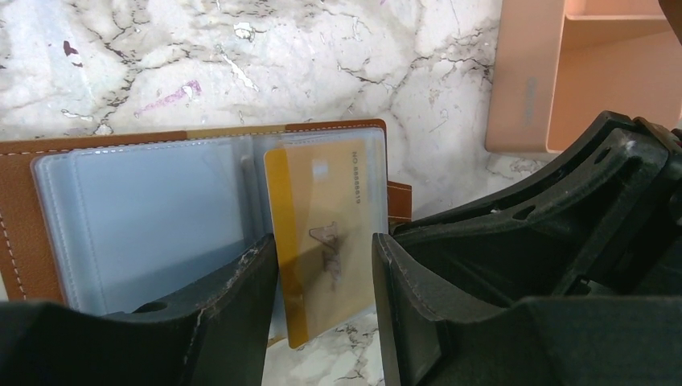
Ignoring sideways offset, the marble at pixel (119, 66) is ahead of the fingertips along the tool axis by 1.3 inches.
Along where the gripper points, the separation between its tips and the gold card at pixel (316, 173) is 0.9 inches.
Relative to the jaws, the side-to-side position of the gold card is 0.2 inches left.
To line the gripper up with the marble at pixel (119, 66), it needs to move 2.9 inches left.
